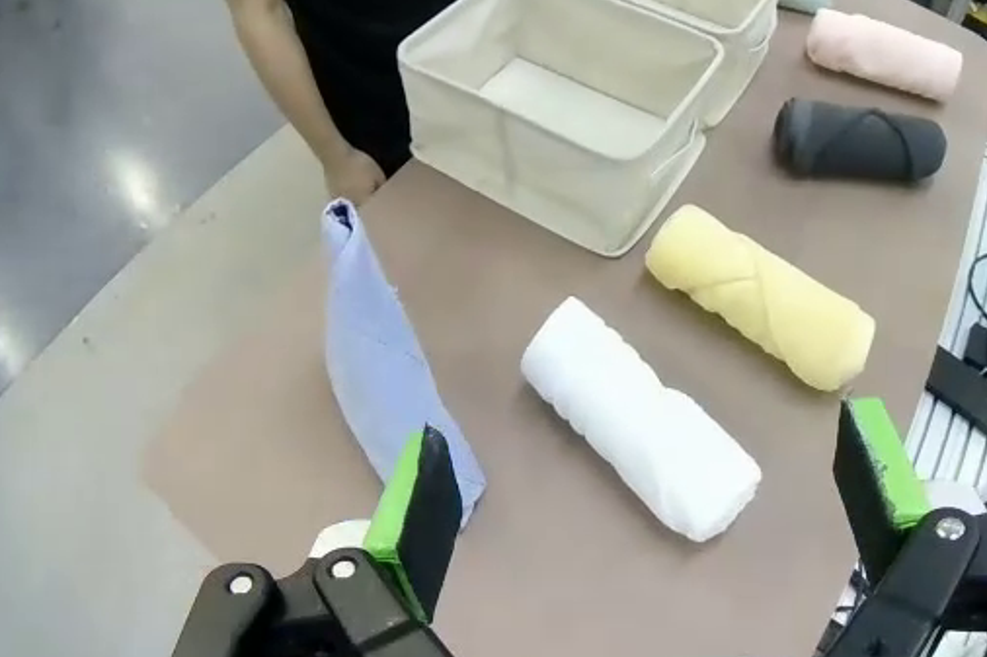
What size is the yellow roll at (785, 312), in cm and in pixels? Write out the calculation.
True size ≈ 22.2 cm
Edges: (661, 227), (862, 365)
Size in pixels = √((862 − 661)² + (365 − 227)²) = 244 px
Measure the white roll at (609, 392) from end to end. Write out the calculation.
True size ≈ 21.6 cm
Edges: (542, 325), (734, 517)
Size in pixels = √((734 − 542)² + (517 − 325)²) = 272 px
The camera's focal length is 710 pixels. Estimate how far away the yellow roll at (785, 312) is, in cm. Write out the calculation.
Distance = focal length × true size / size in pixels = 710 × 22.2 / 244 = 64.6 cm
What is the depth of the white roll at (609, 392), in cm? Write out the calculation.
Distance = focal length × true size / size in pixels = 710 × 21.6 / 272 = 56.4 cm
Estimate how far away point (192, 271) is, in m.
1.69
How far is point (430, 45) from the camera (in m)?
0.72
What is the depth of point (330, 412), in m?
0.59
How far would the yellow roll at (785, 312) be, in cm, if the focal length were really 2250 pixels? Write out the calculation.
Distance = focal length × true size / size in pixels = 2250 × 22.2 / 244 = 204.7 cm
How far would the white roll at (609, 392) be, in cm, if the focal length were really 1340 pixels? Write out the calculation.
Distance = focal length × true size / size in pixels = 1340 × 21.6 / 272 = 106.4 cm
